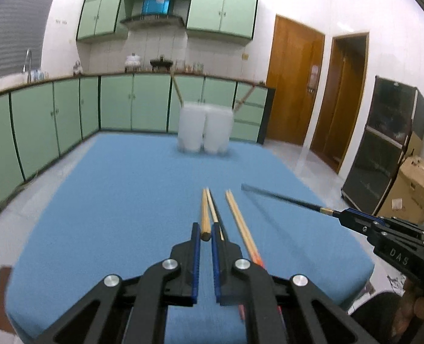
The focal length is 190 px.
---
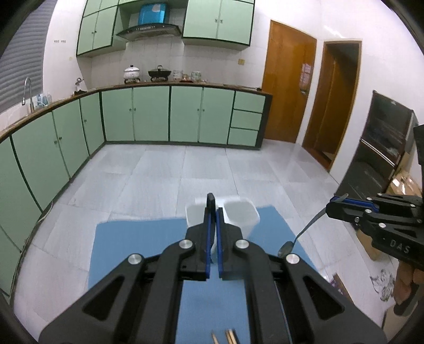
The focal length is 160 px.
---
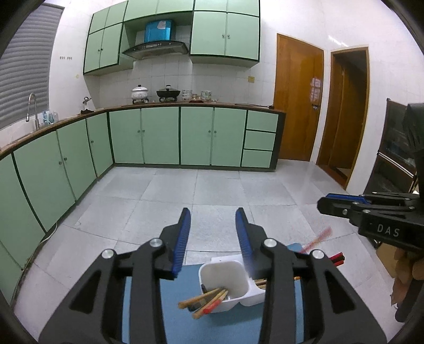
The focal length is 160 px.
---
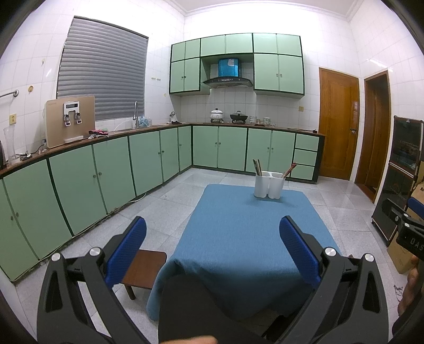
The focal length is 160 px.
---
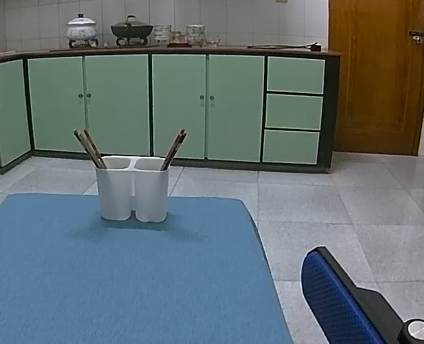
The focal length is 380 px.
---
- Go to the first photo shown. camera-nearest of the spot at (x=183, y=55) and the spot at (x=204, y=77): spot at (x=204, y=77)
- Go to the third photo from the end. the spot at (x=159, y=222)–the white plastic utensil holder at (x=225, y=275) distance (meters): 1.01
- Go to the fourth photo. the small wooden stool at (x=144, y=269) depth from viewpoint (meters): 0.64
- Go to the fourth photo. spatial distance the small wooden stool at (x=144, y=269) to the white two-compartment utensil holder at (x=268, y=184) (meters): 0.76
